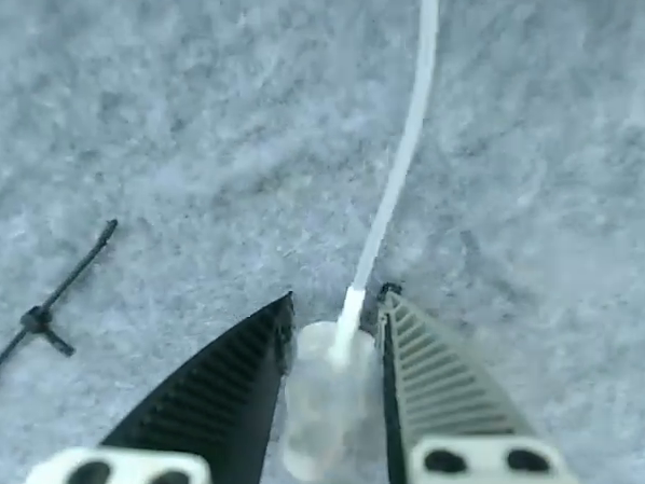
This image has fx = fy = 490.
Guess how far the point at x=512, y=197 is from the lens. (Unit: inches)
4.3 in

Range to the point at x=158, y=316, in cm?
11.8 cm

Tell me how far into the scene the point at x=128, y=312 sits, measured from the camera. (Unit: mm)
117 mm

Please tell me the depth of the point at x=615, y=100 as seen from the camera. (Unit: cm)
10.1 cm

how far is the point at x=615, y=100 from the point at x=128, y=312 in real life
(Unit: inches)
4.6 in

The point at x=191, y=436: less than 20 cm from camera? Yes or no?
yes

